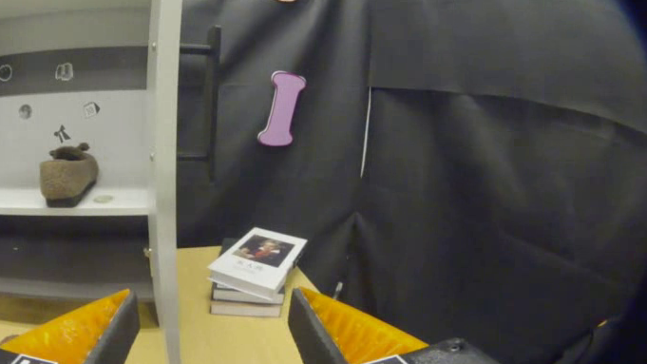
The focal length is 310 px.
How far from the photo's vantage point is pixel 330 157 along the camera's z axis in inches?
46.15

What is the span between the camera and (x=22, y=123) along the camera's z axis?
0.417 meters

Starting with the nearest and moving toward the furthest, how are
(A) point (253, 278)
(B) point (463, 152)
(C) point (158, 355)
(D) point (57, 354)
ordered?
1. (D) point (57, 354)
2. (C) point (158, 355)
3. (A) point (253, 278)
4. (B) point (463, 152)

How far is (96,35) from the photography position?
0.468m

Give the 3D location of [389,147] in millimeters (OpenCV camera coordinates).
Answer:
(258, -142, 1145)

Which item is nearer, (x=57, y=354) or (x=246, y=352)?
(x=57, y=354)

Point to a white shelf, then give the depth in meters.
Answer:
(20, 199), 0.309 meters

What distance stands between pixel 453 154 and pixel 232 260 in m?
0.768

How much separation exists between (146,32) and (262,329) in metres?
0.837

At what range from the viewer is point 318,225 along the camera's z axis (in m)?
1.255

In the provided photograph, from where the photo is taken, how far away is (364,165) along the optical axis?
4.147 feet

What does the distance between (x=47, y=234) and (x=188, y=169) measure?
1.664 feet

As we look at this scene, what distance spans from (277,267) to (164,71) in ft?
2.116

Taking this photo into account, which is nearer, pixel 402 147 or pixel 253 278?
pixel 253 278

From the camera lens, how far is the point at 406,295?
1.104 meters

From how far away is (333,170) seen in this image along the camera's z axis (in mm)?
1196

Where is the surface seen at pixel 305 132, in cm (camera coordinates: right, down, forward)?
(-6.1, -20.2, 109.3)

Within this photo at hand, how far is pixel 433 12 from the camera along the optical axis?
860 mm
